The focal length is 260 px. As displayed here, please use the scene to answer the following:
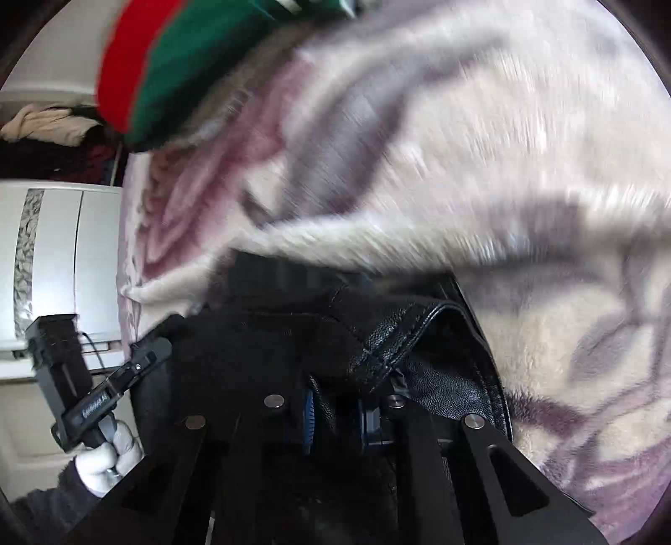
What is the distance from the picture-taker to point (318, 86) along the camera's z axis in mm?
144

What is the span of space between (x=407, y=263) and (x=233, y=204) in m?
0.149

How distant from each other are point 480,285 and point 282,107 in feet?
0.612

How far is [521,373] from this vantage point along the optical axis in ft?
0.290

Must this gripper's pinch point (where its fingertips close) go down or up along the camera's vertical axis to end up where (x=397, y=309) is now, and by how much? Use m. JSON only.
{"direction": "up", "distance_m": 0.027}

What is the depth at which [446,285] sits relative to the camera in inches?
4.32

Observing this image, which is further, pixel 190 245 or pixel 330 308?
pixel 190 245

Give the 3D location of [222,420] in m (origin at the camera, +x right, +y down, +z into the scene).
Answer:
(-0.037, 0.046, 0.073)

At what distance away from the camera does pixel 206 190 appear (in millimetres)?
219

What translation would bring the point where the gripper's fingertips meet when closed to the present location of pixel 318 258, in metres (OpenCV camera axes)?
(-0.007, -0.051, 0.007)

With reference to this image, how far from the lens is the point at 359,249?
12.4cm

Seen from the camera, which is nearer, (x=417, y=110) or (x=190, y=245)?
(x=417, y=110)

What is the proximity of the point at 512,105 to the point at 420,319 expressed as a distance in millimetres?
122

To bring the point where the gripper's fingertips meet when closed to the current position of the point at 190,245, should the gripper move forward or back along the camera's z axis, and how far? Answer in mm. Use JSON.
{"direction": "forward", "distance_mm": 105}

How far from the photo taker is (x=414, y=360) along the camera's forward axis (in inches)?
4.40

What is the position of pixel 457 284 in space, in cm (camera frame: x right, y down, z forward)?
(5.9, 0.0, 10.7)

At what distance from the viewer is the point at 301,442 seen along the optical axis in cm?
6.8

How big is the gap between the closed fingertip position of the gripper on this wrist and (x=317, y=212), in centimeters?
8.2

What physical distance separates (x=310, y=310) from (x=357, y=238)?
0.042 m

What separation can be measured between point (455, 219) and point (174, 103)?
283mm

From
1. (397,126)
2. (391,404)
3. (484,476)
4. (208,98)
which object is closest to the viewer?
(484,476)

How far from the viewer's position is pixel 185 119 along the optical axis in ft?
0.656

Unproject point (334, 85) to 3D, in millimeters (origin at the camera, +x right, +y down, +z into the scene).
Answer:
(3, -138, 137)

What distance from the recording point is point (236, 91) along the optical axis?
0.643 ft

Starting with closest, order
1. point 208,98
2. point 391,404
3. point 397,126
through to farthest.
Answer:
point 391,404
point 397,126
point 208,98

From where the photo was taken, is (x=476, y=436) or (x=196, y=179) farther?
(x=196, y=179)

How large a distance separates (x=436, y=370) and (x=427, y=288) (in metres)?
0.040
